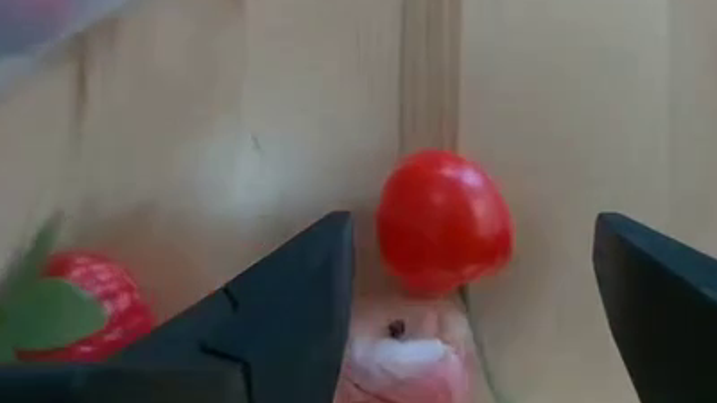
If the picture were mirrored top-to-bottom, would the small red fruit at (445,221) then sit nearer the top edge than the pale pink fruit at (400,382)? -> no
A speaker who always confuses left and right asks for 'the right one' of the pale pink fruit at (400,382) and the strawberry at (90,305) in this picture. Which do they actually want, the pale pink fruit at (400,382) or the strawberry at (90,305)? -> the strawberry
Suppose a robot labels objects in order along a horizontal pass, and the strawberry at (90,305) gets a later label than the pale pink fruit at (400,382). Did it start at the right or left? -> right
